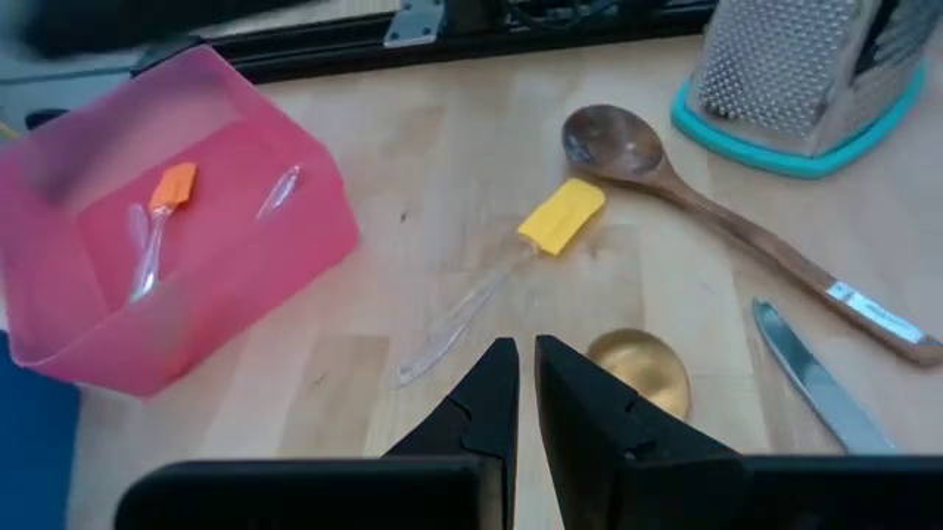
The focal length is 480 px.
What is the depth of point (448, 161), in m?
0.350
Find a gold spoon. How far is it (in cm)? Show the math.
Position in the image: (641, 373)
Opposite edges: (604, 334), (690, 394)
Apparent size = √((690 − 604)² + (394 − 334)²) = 105 px
True size ≈ 4.4 cm
Distance = focal length × true size / apparent size = 480 × 4.4 / 105 = 20.1 cm
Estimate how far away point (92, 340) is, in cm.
23.5
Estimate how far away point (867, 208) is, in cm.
25.9
